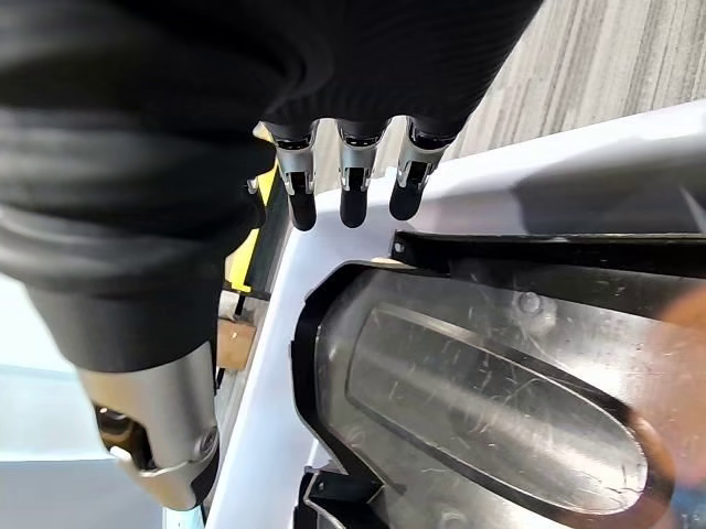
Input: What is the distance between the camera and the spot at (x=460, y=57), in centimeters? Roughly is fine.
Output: Approximately 7cm.
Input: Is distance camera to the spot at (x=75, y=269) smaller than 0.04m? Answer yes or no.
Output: no
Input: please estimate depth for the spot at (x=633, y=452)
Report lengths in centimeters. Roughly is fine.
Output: 13cm.
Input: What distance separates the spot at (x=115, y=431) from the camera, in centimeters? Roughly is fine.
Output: About 7cm from the camera.
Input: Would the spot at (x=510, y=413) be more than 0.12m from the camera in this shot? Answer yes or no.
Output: yes
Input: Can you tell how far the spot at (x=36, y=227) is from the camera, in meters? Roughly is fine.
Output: Close to 0.05m.
